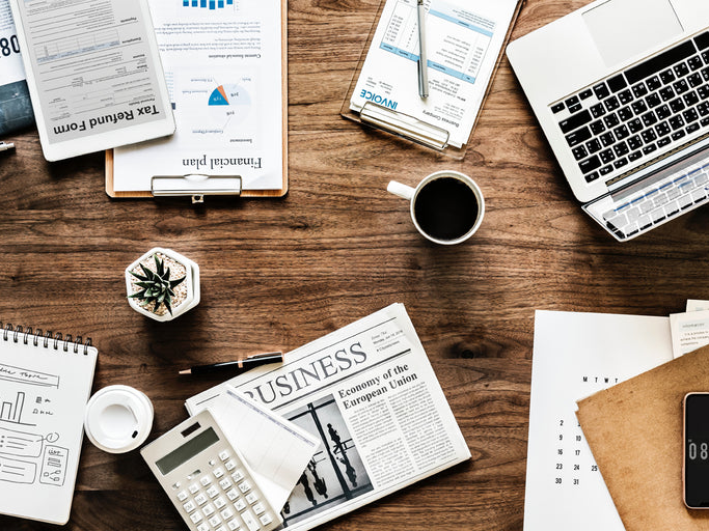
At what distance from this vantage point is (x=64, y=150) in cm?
99

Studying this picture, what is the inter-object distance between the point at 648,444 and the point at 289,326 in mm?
542

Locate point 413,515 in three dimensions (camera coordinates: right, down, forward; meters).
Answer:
(0.09, 0.36, 0.99)

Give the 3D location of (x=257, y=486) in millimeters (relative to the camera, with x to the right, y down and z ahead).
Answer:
(-136, 313, 962)

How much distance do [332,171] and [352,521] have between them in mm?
509

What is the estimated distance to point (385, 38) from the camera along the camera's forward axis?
975 millimetres

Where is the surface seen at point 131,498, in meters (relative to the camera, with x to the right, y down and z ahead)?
(-0.33, 0.34, 1.00)

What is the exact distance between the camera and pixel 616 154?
36.6 inches

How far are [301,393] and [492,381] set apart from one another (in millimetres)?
277

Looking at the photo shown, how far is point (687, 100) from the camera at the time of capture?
92 cm

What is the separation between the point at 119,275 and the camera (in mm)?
996

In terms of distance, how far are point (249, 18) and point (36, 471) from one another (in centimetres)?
72

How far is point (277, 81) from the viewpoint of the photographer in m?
0.98

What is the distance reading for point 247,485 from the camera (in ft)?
3.16

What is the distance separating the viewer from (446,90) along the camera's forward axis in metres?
0.97

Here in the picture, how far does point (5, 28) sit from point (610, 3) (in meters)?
0.86

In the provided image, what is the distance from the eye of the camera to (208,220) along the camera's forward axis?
3.25ft

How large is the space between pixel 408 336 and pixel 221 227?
12.3 inches
